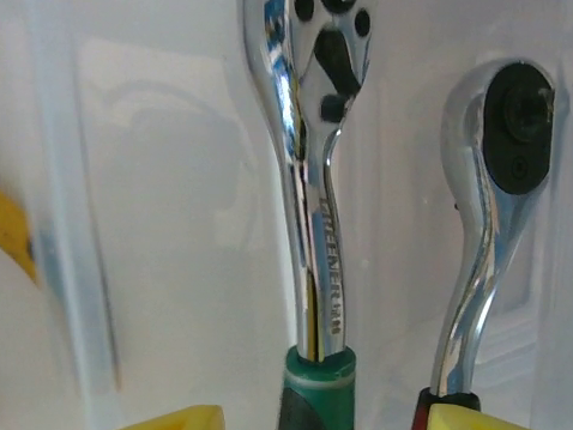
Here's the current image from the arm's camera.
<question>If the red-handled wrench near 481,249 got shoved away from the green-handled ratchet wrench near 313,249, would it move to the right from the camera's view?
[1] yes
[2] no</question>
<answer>[1]</answer>
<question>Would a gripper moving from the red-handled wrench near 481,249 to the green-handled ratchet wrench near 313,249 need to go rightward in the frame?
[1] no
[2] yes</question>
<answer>[1]</answer>
